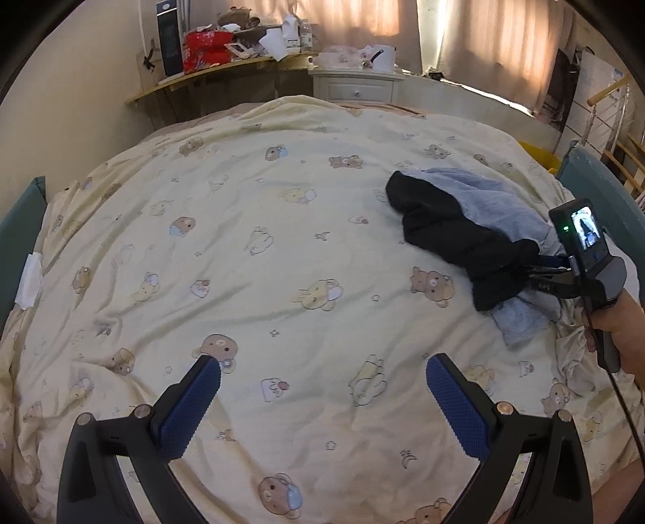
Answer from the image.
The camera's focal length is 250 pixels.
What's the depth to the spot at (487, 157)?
480 mm
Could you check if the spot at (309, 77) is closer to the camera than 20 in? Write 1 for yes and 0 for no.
0
